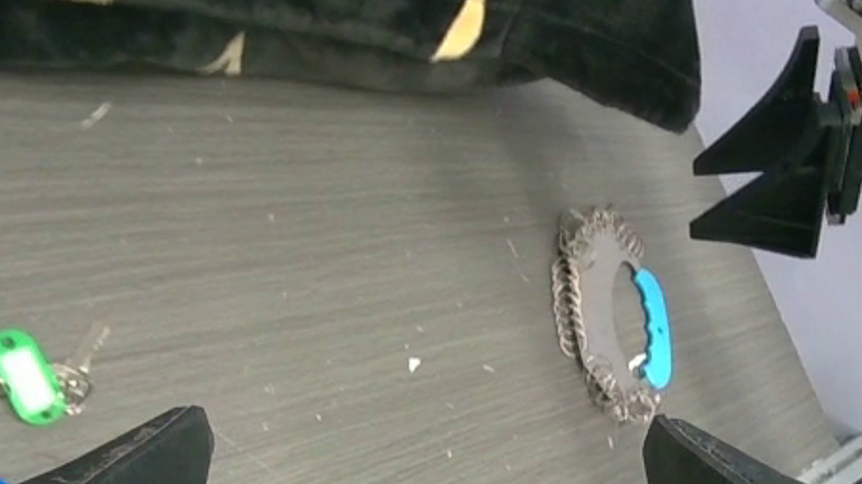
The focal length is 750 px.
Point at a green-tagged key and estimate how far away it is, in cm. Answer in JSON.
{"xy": [18, 360], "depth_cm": 35.4}
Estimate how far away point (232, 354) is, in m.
0.425
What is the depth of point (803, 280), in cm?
85.9
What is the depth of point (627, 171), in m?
0.745
